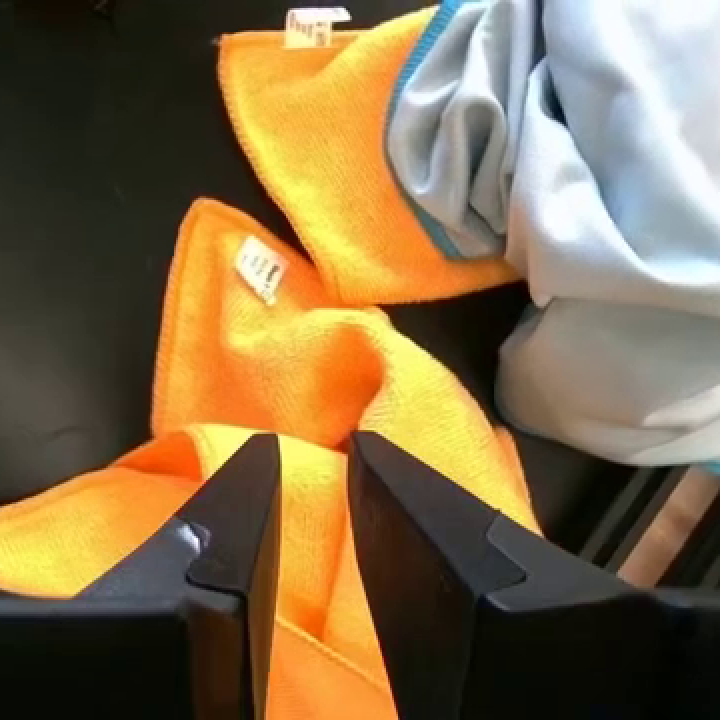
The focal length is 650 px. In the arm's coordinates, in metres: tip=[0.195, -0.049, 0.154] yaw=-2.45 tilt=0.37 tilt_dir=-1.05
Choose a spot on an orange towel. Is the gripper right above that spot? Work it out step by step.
Orange towel: pixel (311, 465)
Where the gripper would land: (276, 411)
Gap right in the picture ≈ 0.011 m
Gap up in the picture ≈ -0.018 m
Picture right, in the arm's axes = (cos(yaw), sin(yaw)) = (cos(-2.45), sin(-2.45)) = (-0.770, -0.638)
Picture up, in the arm's axes = (-sin(yaw), cos(yaw)) = (0.638, -0.770)
Move = gap right × picture right + gap up × picture up = 0.011 × (-0.770, -0.638) + (-0.018) × (0.638, -0.770) = (-0.020, 0.007) m
Target = tip + move = (0.195, -0.049) + (-0.020, 0.007) = (0.175, -0.042) m
Distance to move = √((-0.020)² + 0.007²) = 0.021 m
Lined up (within 0.02 m)? 0.021 ≥ 0.02, so no
